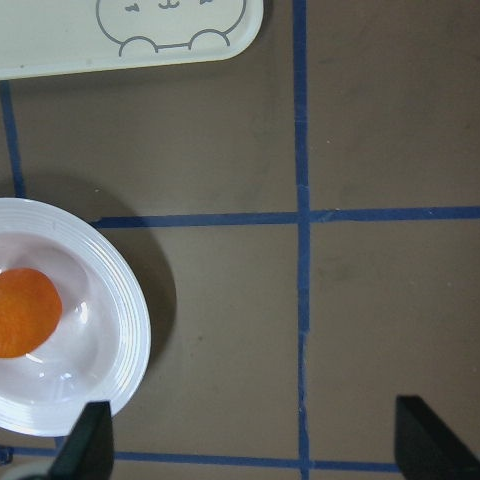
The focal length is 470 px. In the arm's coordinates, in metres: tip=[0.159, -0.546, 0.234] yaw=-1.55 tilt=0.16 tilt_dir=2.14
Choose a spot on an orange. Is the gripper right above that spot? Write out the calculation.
Orange: at (12, 312)
Spot straight below the gripper: (269, 252)
Gap right in the image ≈ -0.199 m
Gap up in the image ≈ -0.036 m
Image right, in the arm's axes = (cos(yaw), sin(yaw)) = (cos(-1.55), sin(-1.55)) = (0.021, -1.000)
Image up, in the arm's axes = (-sin(yaw), cos(yaw)) = (1.000, 0.021)
Move = gap right × image right + gap up × image up = -0.199 × (0.021, -1.000) + (-0.036) × (1.000, 0.021) = (-0.040, 0.198) m
New position = tip + move = (0.159, -0.546) + (-0.040, 0.198) = (0.119, -0.348) m
Length of the move = √((-0.040)² + 0.198²) = 0.202 m
Lined up (within 0.02 m)? 0.202 ≥ 0.02, so no
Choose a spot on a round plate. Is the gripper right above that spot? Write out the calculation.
Round plate: at (35, 394)
Spot straight below the gripper: (269, 252)
Gap right in the image ≈ -0.220 m
Gap up in the image ≈ -0.137 m
Image right, in the arm's axes = (cos(yaw), sin(yaw)) = (cos(-1.55), sin(-1.55)) = (0.021, -1.000)
Image up, in the arm's axes = (-sin(yaw), cos(yaw)) = (1.000, 0.021)
Move = gap right × image right + gap up × image up = -0.220 × (0.021, -1.000) + (-0.137) × (1.000, 0.021) = (-0.142, 0.217) m
New position = tip + move = (0.159, -0.546) + (-0.142, 0.217) = (0.017, -0.329) m
Length of the move = √((-0.142)² + 0.217²) = 0.259 m
Lined up (within 0.02 m)? 0.259 ≥ 0.02, so no
